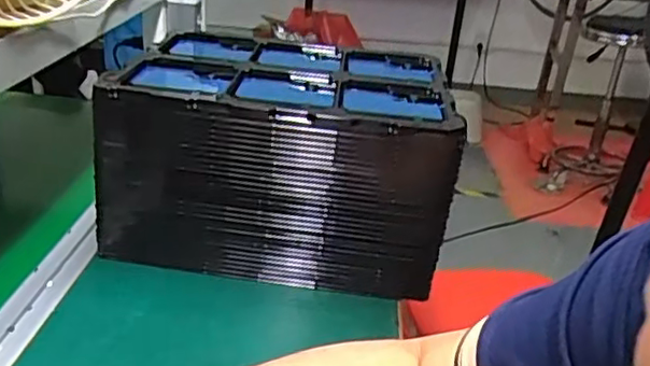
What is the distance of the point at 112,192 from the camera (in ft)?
1.988

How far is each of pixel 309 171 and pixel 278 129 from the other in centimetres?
4.6

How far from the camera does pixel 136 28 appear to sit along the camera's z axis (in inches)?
37.79

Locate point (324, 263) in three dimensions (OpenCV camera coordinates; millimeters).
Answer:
(-1, 75, 616)

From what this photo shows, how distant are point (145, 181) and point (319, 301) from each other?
19.4 centimetres

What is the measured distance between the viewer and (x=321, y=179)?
585 millimetres

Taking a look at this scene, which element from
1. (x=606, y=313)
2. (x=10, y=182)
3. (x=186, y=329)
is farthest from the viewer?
(x=10, y=182)

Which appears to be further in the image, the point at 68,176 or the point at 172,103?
the point at 68,176

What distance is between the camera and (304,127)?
22.24 inches

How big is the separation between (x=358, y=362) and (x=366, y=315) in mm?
205

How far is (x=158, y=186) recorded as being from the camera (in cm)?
59.7

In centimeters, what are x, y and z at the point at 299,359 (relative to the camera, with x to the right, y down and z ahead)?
(-1.5, 10.6, 39.5)

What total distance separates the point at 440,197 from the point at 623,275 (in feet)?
0.959

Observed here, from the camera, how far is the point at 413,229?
0.599m

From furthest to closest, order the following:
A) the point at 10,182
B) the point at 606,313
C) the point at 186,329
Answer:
the point at 10,182, the point at 186,329, the point at 606,313

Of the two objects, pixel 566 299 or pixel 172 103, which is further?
pixel 172 103

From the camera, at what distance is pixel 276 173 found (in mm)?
583

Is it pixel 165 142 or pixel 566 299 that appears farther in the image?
pixel 165 142

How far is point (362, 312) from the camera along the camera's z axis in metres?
0.610

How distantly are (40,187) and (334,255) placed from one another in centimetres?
72.2

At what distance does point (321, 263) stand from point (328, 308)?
0.043m

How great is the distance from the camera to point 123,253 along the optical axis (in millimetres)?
628

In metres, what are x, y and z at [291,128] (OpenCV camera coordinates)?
(-0.029, -0.045, 0.565)
